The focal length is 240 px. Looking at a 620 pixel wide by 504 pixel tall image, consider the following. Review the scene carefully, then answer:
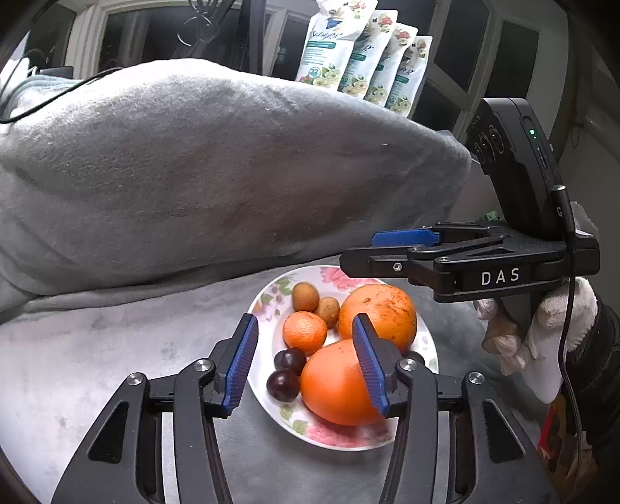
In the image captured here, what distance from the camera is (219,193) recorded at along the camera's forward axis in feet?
0.550

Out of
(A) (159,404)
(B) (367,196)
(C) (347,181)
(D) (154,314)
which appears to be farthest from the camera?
(B) (367,196)

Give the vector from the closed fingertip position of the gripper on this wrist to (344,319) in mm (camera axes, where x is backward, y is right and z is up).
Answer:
(-63, 33, -17)

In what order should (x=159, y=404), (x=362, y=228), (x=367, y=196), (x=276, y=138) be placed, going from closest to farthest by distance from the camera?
(x=159, y=404)
(x=276, y=138)
(x=367, y=196)
(x=362, y=228)

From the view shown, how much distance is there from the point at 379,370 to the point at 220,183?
15.7 cm

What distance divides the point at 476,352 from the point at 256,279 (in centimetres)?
29.2

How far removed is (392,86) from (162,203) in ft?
1.624

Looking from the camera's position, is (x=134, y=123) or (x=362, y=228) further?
(x=362, y=228)

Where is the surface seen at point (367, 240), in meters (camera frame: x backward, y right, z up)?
(-0.333, 0.088, 0.025)

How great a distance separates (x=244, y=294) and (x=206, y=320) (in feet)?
0.159

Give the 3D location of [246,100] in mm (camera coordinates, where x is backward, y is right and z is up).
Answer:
(-137, -41, 109)

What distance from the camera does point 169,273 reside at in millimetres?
204

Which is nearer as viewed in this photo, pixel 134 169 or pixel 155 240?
pixel 134 169

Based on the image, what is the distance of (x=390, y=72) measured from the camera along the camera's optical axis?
13.26 inches

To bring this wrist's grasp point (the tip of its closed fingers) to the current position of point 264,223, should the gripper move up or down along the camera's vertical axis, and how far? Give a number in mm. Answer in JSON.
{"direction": "up", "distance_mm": 66}

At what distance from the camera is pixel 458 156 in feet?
1.043

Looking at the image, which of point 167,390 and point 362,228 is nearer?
point 167,390

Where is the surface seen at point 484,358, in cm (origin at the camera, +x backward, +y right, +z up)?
(-22.4, 23.3, -13.0)

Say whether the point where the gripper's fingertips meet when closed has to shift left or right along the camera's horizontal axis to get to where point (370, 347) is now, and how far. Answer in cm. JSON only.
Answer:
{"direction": "right", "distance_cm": 2.7}

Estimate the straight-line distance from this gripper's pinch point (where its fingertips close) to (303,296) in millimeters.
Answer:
75

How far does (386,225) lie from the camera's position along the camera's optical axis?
0.334m

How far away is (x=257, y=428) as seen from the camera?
0.142 m

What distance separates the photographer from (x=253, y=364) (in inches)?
6.19

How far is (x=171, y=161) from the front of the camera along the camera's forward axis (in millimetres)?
133

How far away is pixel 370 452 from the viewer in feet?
0.457

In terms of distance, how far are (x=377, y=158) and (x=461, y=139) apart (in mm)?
1943

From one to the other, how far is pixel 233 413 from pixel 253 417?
1.5 centimetres
